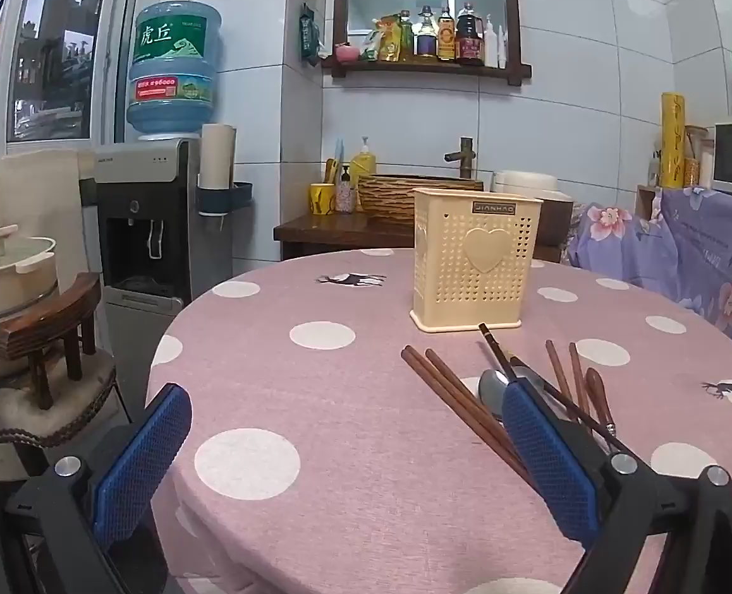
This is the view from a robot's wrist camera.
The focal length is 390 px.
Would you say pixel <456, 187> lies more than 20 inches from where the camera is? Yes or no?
Yes.
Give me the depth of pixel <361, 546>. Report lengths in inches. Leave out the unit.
6.8
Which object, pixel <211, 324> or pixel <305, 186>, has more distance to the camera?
pixel <305, 186>
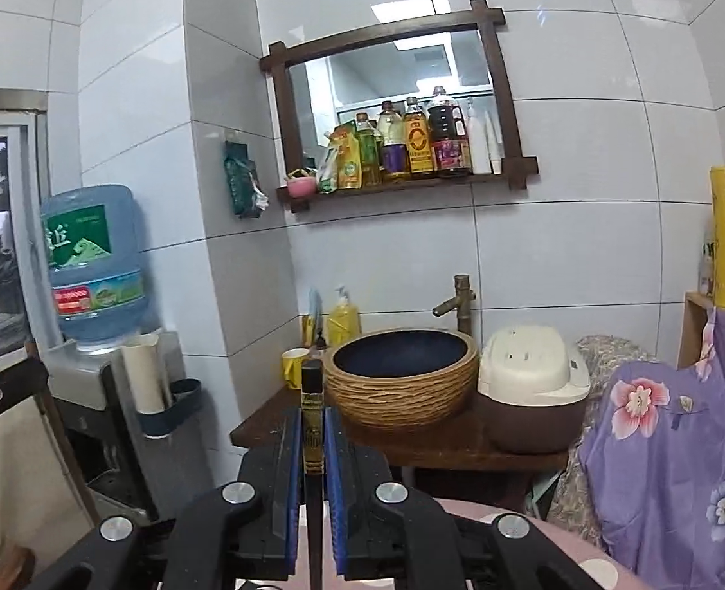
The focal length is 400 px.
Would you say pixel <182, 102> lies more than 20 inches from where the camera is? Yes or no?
Yes.
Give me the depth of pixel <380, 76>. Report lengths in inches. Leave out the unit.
42.0
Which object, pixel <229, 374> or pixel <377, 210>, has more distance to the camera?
pixel <377, 210>
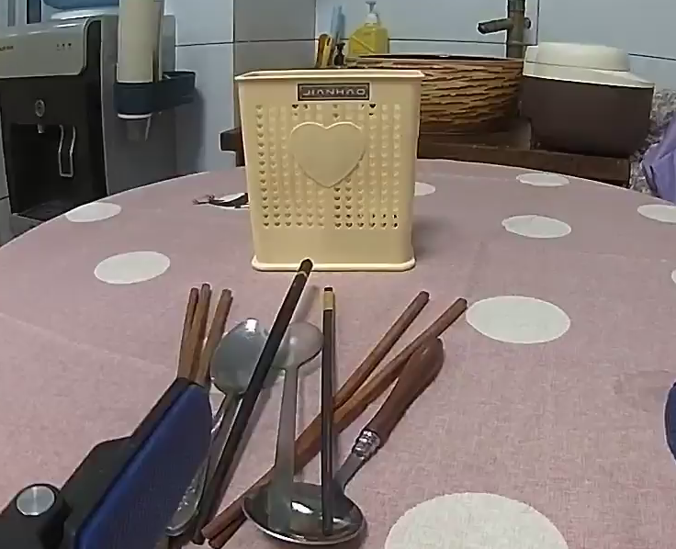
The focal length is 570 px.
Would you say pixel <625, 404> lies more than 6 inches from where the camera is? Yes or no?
Yes.
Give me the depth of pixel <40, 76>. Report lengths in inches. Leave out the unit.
38.1
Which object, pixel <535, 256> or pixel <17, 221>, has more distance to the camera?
pixel <17, 221>
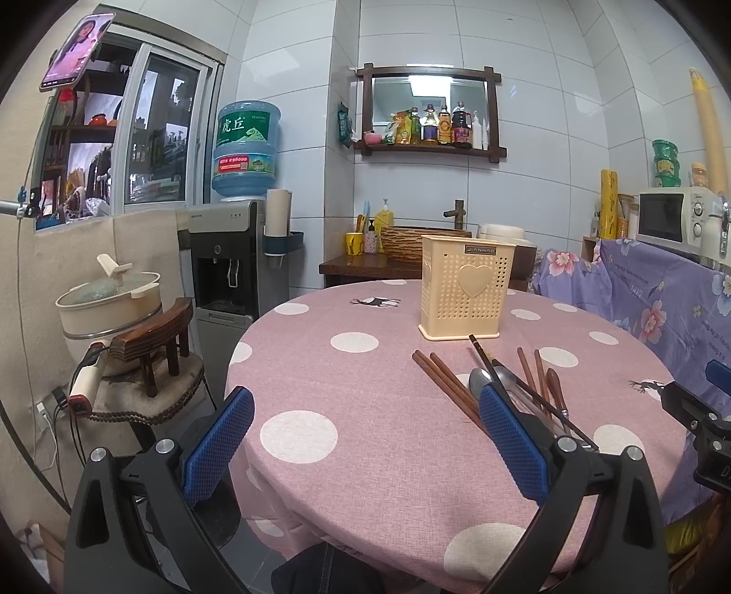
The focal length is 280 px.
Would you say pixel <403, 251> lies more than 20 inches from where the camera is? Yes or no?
Yes.
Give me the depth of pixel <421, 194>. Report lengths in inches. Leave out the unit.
52.0
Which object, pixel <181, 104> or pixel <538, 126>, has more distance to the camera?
pixel <538, 126>
